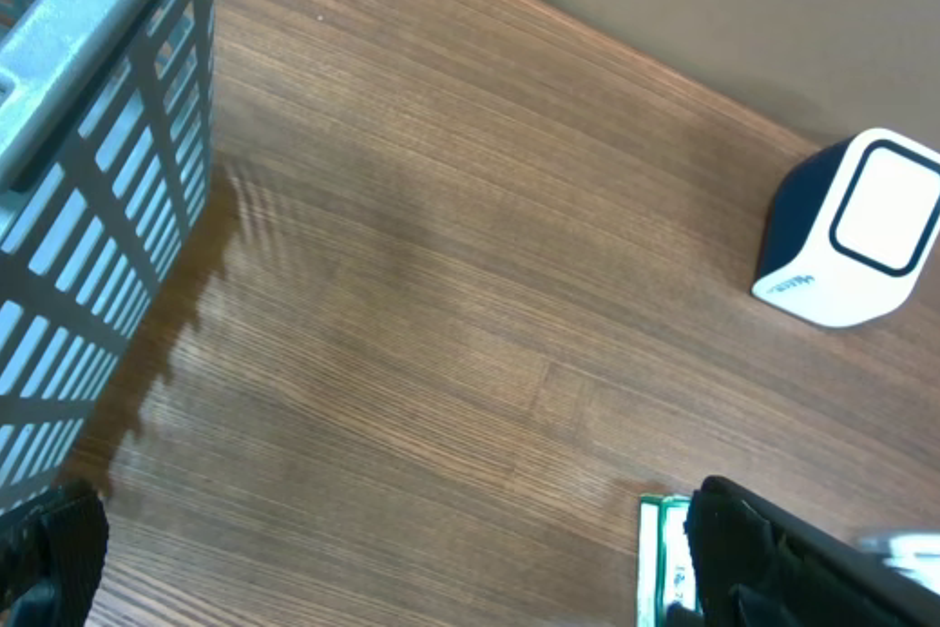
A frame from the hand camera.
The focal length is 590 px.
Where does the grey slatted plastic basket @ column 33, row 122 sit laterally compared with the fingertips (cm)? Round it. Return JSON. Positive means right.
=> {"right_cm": -7}
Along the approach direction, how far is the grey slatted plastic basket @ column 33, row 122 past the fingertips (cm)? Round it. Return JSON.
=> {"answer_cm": 4}
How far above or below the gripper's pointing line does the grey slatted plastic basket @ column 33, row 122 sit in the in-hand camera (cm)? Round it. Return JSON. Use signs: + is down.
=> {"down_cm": -5}
